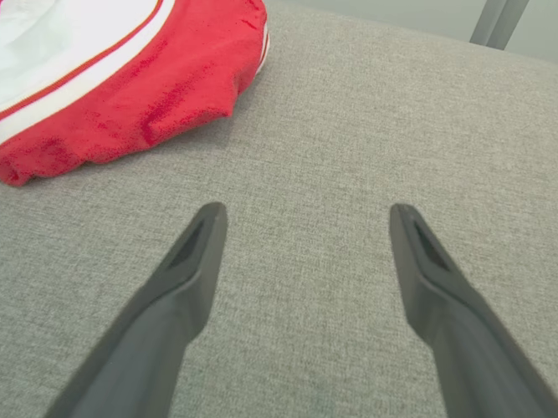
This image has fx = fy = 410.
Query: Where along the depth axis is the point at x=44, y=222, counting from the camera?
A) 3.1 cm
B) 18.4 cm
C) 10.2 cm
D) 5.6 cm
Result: B
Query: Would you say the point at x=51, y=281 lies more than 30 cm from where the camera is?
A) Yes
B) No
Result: B
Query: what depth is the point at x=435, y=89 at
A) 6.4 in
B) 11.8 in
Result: B
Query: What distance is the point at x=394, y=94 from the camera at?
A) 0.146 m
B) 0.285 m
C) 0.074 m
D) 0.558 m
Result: B
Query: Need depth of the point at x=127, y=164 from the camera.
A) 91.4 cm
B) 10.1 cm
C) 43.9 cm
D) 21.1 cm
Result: D
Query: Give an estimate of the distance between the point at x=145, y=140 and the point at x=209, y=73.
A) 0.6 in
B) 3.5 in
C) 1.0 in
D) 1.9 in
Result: D
